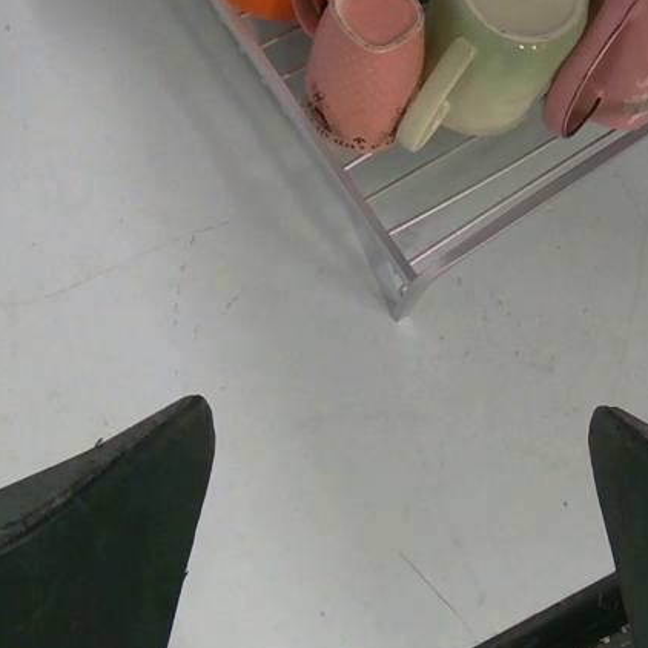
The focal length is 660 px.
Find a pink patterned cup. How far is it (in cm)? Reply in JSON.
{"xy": [361, 16], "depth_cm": 32.4}
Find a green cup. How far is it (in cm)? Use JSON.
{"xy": [507, 16], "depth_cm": 34.0}
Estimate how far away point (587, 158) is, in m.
0.45
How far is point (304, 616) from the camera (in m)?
0.40
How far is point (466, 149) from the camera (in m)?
0.47
